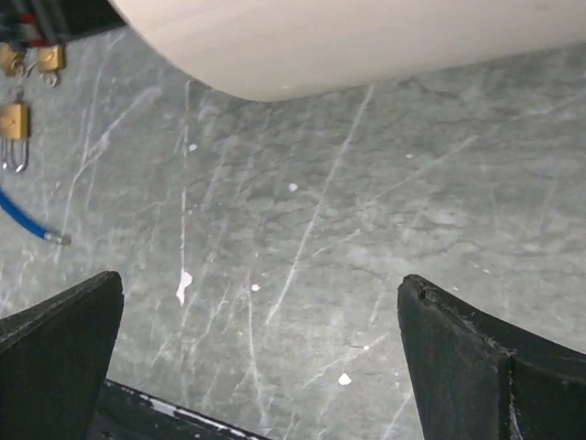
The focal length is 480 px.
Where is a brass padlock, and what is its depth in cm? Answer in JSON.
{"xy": [14, 110], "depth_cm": 55.9}
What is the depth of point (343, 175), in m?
0.372
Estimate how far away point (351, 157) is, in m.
0.368
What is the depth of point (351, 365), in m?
0.379
